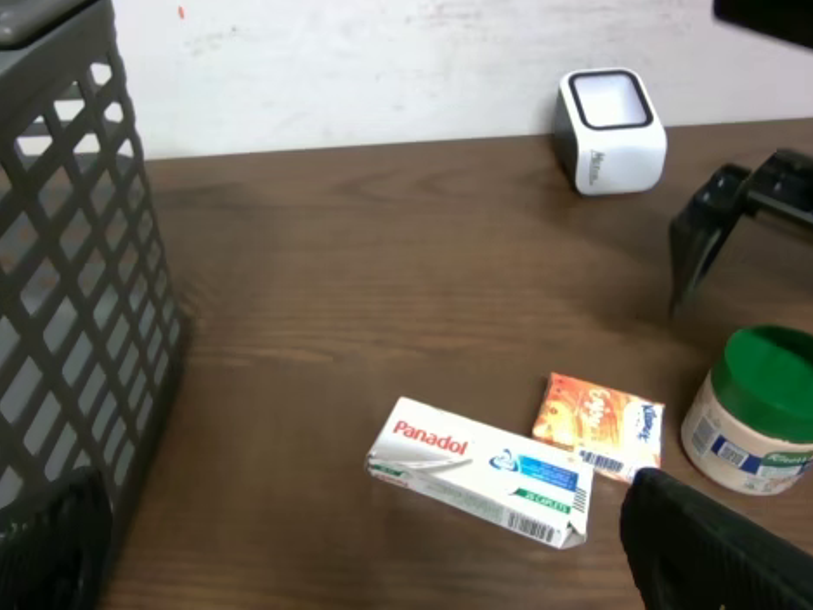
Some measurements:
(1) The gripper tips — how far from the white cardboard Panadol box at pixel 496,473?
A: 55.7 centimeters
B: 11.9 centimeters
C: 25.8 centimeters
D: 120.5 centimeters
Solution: C
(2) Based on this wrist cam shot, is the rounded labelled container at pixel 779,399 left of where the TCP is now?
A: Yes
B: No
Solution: B
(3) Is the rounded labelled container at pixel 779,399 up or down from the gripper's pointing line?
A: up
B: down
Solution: B
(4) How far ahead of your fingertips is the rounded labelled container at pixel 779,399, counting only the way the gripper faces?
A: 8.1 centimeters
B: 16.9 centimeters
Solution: B
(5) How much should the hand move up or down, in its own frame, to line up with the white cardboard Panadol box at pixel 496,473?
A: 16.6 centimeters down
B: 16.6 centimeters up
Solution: A
